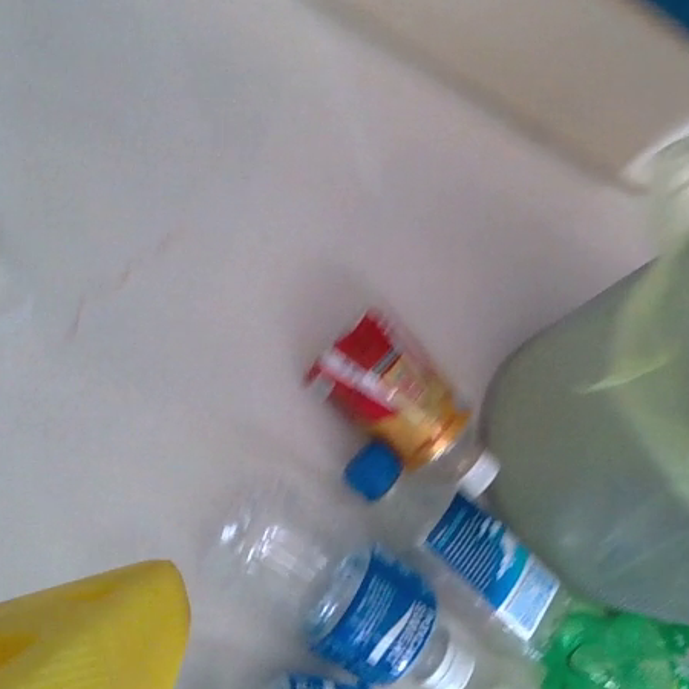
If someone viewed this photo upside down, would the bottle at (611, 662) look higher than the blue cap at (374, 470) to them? Yes.
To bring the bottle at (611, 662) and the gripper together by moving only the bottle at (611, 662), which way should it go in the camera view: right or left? Left.
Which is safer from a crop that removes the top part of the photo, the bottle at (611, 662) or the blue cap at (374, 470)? The bottle.
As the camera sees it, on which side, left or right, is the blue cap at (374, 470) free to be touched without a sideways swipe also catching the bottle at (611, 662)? Left.
